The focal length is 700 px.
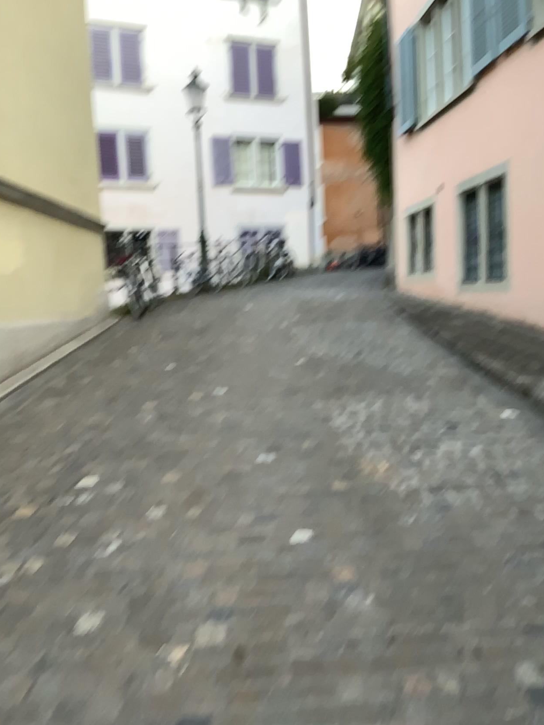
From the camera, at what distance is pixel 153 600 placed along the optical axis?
246 centimetres

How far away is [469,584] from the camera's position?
257 cm

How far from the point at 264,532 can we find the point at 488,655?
3.55 feet

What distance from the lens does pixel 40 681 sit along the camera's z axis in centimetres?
207

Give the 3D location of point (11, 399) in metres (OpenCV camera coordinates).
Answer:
(-1.81, 0.25, 4.82)

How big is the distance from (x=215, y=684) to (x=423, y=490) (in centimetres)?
170

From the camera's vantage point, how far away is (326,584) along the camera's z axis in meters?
2.56

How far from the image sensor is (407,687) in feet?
6.62

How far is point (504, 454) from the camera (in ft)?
12.6

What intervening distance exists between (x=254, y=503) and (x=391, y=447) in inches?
43.1

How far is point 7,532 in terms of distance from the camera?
300 centimetres

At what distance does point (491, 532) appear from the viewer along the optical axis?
2.94m

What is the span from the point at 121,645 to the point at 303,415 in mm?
2609

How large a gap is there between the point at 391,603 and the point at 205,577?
67 cm

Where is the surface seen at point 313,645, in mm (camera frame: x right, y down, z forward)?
(127, 881, 2208)

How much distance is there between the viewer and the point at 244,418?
4.60 metres

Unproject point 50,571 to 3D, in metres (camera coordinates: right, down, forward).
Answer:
(-0.85, 0.80, 2.68)

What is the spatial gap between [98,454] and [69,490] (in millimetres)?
496
